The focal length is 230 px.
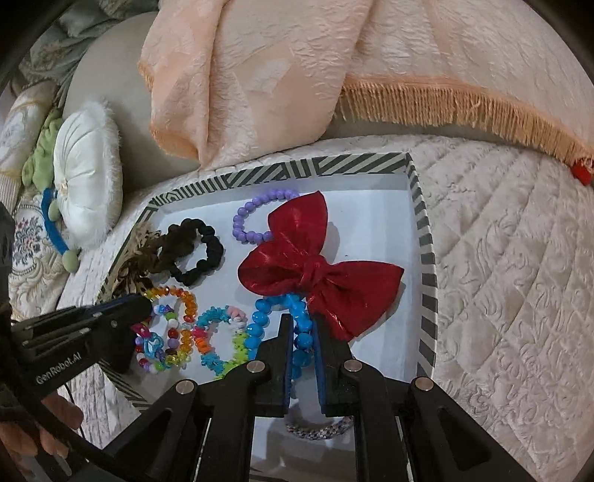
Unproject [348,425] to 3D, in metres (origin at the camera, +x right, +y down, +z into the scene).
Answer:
(0.028, 0.097, 0.090)

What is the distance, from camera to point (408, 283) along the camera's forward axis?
131mm

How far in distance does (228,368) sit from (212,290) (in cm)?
7.2

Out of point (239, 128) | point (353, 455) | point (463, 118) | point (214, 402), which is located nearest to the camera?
point (214, 402)

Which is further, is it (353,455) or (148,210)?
(148,210)

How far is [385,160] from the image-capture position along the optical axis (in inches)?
6.48

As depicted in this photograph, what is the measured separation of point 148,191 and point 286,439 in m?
0.56

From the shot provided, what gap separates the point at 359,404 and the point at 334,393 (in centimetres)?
1.0

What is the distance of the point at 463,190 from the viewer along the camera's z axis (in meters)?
0.16

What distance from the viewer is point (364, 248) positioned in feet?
0.52

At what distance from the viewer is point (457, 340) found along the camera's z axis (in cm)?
10.1

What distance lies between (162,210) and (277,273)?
0.25 m

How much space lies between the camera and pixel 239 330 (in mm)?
150

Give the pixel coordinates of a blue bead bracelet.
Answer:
(259,316)

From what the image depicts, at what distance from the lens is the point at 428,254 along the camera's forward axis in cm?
11.0

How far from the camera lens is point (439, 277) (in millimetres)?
128

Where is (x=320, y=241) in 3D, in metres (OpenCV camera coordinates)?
(0.015, 0.000, 0.149)

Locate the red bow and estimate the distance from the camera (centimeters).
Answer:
[319, 271], 13.5 centimeters

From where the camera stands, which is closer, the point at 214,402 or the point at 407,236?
the point at 214,402
